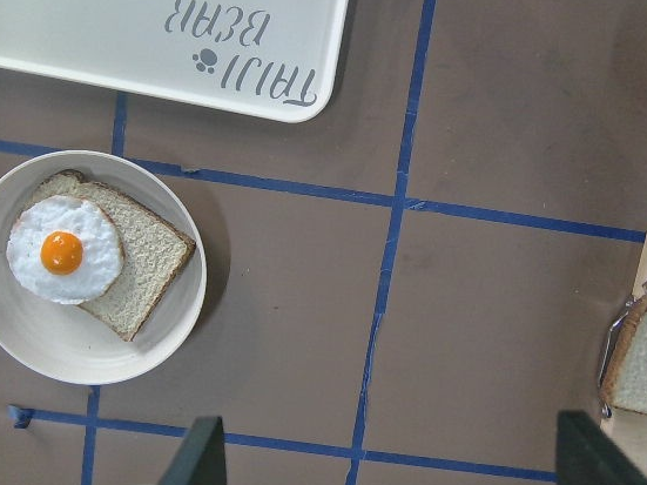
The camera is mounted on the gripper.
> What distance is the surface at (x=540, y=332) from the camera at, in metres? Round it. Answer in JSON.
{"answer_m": 0.49}
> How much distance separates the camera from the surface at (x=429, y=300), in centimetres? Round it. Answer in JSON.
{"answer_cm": 49}
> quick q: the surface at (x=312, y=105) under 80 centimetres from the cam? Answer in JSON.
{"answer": true}
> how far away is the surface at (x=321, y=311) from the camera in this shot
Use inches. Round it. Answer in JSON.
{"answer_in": 19}
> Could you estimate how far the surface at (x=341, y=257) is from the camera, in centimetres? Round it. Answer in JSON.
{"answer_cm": 48}
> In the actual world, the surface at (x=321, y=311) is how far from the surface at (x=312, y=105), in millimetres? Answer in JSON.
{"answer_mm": 182}
